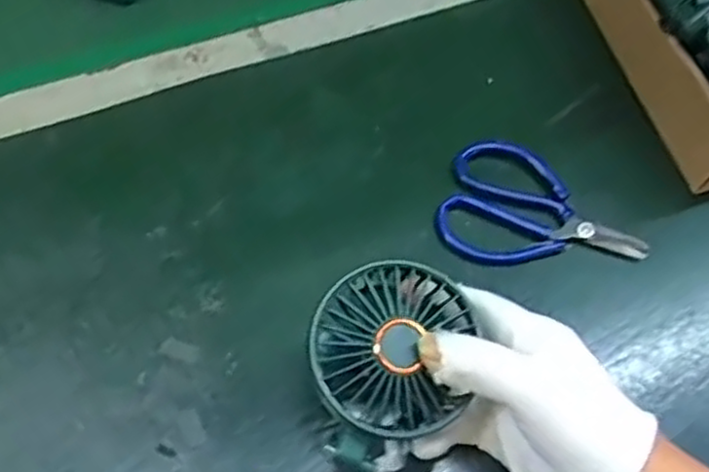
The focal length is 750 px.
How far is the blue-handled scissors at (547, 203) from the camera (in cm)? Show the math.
Opposite edges: (441, 241), (644, 241)
Actual size across the line of sight ~ 12.6 cm
Size in the image = 644 - 441 = 203 px
Depth = focal length * actual size / size in the image = 750 * 12.6 / 203 = 46.6 cm
